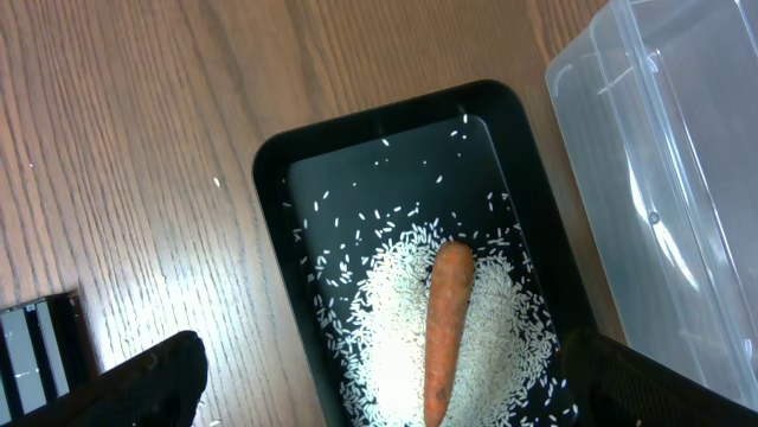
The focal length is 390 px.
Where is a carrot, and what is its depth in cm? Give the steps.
Location: (454, 261)
Opposite edges: (427, 331), (461, 337)
Apparent size = √((461 - 427)² + (337 - 331)²) = 35 px
Real size ≈ 2.3 cm
Distance from the camera = focal length · real size / apparent size = 390 · 2.3 / 35 = 25.6 cm
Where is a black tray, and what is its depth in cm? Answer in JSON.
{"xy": [329, 154], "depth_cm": 28.1}
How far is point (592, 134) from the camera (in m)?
0.272
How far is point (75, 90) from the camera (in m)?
0.265
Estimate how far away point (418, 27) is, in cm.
30.2
